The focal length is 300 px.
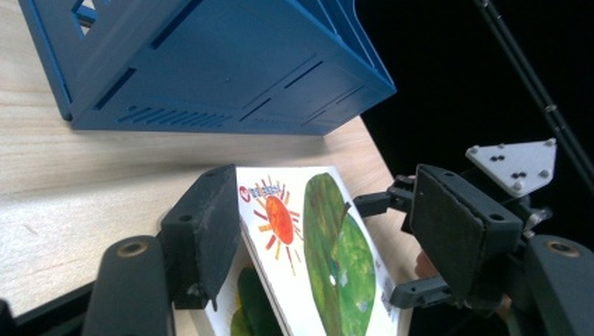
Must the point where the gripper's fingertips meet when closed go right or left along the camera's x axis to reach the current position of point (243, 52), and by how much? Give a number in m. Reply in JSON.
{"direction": "left", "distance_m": 0.031}

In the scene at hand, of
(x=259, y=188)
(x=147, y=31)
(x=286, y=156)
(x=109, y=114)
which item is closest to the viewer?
(x=147, y=31)

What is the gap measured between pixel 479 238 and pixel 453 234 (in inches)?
0.42

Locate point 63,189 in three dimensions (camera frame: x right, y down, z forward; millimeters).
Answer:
(-79, 8, 102)

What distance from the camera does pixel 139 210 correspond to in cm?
12.1

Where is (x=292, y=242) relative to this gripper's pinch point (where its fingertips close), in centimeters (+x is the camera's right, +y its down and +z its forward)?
(-1.2, 2.9, 3.0)

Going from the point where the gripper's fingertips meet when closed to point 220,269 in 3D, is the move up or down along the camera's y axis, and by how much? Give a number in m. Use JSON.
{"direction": "down", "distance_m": 0.020}

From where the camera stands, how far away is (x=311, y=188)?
0.653ft

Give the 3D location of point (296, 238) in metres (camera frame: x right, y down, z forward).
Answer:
(0.000, 0.035, 0.151)

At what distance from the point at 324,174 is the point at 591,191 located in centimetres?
65.0

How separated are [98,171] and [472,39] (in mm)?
747

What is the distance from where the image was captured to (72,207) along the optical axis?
0.102 m

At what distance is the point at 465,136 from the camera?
66.8cm

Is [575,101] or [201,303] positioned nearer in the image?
[201,303]

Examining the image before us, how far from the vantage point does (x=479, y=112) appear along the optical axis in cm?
65.1

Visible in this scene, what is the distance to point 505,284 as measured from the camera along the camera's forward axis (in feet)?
0.224

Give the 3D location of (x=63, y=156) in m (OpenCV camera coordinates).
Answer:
(-0.083, -0.004, 0.107)

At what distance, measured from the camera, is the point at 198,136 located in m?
0.169

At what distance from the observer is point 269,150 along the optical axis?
22.3 cm

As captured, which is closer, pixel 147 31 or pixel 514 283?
pixel 514 283

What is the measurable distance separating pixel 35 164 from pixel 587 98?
2.631 feet

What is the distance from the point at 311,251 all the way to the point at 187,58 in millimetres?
110

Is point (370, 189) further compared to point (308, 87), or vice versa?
point (370, 189)

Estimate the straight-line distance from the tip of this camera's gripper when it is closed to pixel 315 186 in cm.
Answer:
9.3

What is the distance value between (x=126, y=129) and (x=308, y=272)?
104 millimetres

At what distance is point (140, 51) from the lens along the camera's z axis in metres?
0.091

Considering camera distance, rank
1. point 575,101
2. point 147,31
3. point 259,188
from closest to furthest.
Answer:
point 147,31 < point 259,188 < point 575,101
